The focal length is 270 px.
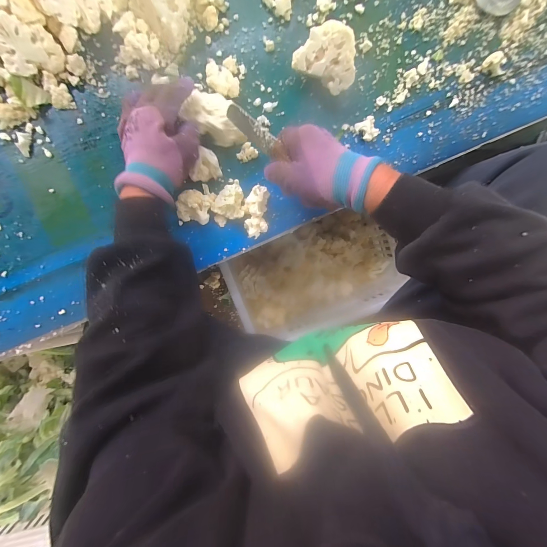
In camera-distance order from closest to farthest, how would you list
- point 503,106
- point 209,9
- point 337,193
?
point 337,193 → point 209,9 → point 503,106

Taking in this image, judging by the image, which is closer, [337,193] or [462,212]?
[462,212]

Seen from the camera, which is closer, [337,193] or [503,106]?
[337,193]

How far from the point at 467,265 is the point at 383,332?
88 mm

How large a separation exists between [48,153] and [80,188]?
0.056 m

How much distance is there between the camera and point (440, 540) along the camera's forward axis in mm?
129

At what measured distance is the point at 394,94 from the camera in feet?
1.175

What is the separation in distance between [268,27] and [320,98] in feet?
0.364

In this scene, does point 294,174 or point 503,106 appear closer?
point 294,174

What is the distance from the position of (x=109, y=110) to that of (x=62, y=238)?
17.8cm

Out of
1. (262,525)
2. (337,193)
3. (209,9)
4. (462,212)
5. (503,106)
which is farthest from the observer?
(503,106)

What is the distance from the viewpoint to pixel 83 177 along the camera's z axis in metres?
0.353

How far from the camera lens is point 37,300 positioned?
1.183 ft

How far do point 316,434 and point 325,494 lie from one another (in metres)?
0.030

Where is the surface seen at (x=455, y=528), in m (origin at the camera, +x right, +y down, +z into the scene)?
(0.087, 0.122, 0.130)

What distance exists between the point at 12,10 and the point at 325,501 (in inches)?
21.25

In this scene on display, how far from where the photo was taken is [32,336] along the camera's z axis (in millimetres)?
376

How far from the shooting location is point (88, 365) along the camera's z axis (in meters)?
0.245

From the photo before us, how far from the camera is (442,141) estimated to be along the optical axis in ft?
1.222

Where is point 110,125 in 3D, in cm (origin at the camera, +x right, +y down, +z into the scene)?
(-21.4, -19.5, 35.6)

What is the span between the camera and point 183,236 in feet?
1.237

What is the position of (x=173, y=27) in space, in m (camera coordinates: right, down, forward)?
(-0.120, -0.294, 0.324)

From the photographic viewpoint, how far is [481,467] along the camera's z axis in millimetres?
140
